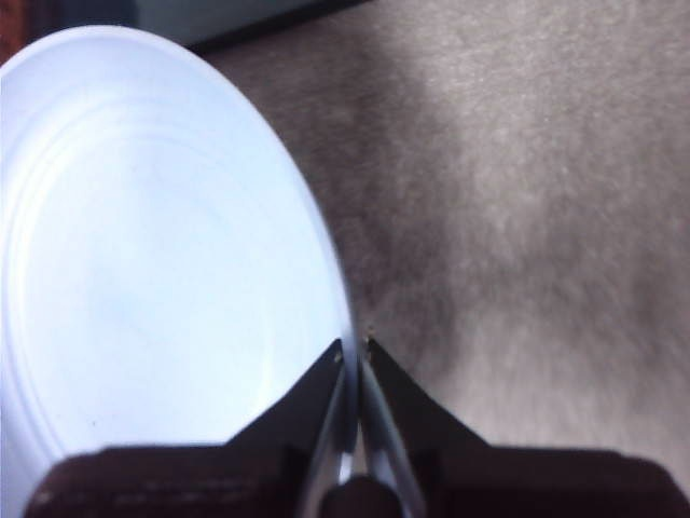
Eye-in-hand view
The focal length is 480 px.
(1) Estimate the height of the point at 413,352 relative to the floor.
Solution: 0.000 meters
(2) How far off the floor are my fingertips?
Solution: 0.054 meters
